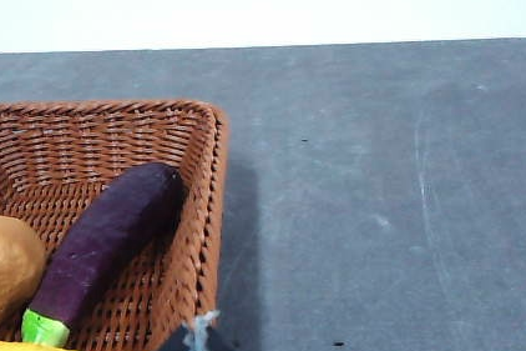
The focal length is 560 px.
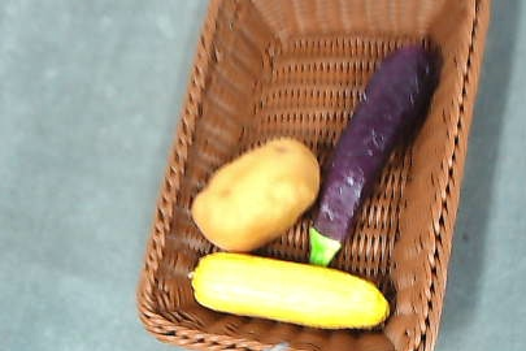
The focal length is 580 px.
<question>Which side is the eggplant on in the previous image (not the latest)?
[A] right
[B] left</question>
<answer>B</answer>
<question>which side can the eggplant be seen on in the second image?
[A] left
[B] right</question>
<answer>B</answer>
